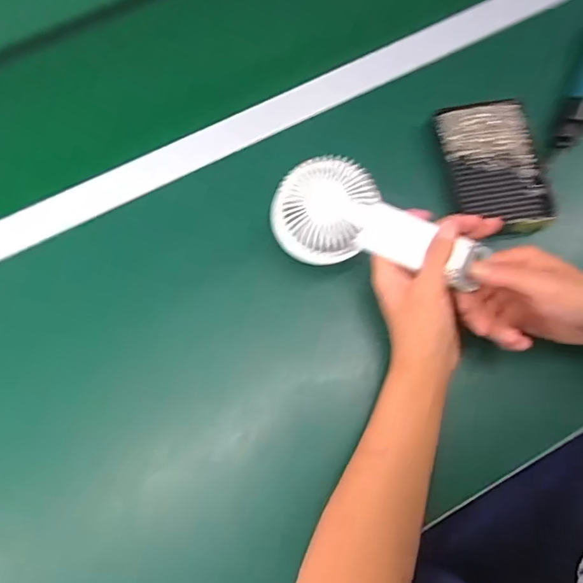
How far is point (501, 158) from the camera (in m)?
0.48
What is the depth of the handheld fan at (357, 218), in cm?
41.6
